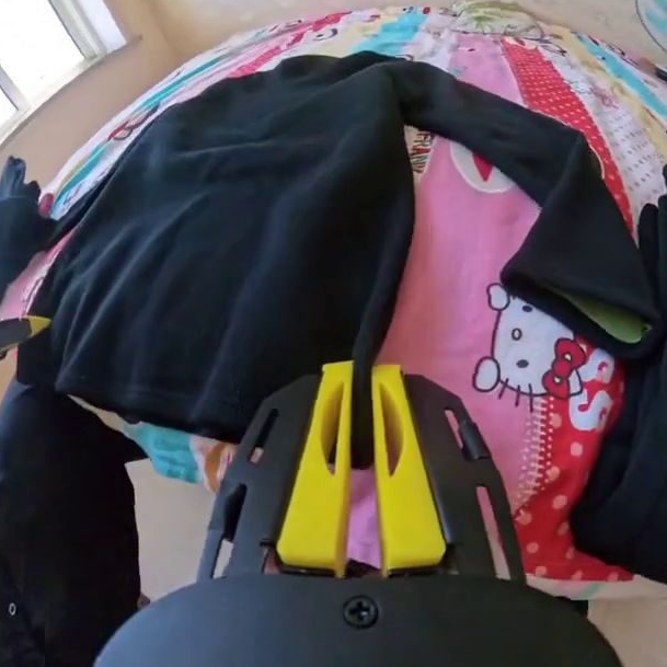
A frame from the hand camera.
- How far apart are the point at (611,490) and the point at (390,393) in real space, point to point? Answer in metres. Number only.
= 0.143
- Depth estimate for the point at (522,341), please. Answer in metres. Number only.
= 0.166
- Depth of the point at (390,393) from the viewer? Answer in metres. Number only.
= 0.100
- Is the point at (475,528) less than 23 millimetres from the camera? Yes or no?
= no
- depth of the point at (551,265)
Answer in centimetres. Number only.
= 16.8
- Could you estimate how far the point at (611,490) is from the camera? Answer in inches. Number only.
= 4.2
